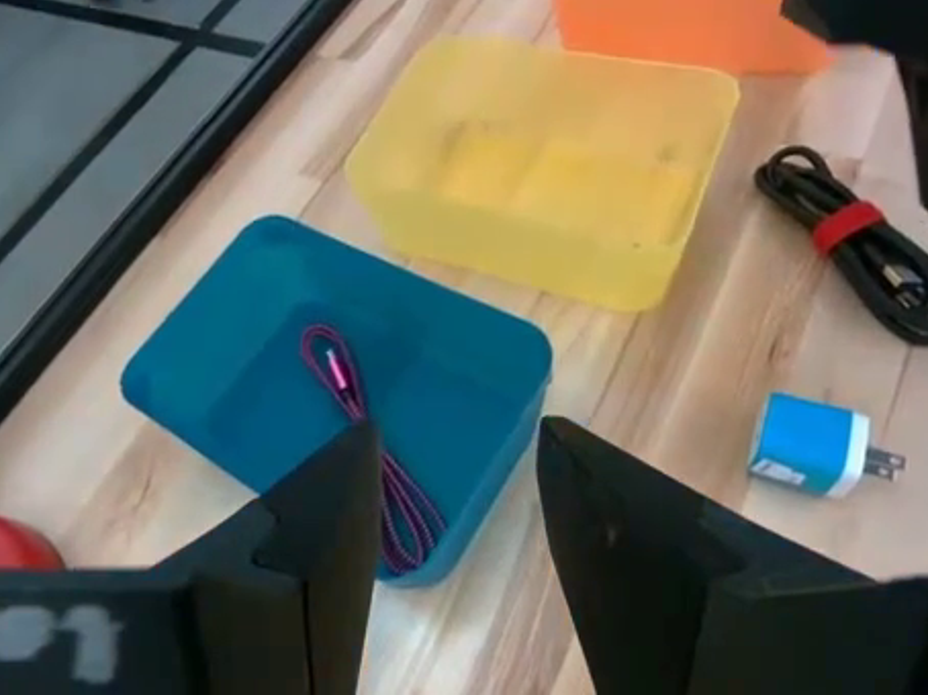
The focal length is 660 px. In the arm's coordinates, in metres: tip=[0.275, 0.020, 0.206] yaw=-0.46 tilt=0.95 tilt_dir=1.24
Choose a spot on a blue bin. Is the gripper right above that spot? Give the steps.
Blue bin: at (452, 358)
Where the gripper would land: (520, 648)
Offset right in the picture ≈ -0.023 m
Offset up in the picture ≈ 0.143 m
Picture right, in the arm's axes = (cos(yaw), sin(yaw)) = (cos(-0.46), sin(-0.46)) = (0.896, -0.444)
Picture up, in the arm's axes = (-sin(yaw), cos(yaw)) = (0.444, 0.896)
Move = offset right * picture right + offset up * picture up = -0.023 * (0.896, -0.444) + 0.143 * (0.444, 0.896) = (0.043, 0.138) m
Goal = tip + move = (0.275, 0.020) + (0.043, 0.138) = (0.318, 0.158) m
Distance to move = sqrt(0.043^2 + 0.138^2) = 0.145 m
Lined up (within 0.02 m)? 0.145 >= 0.02, so no
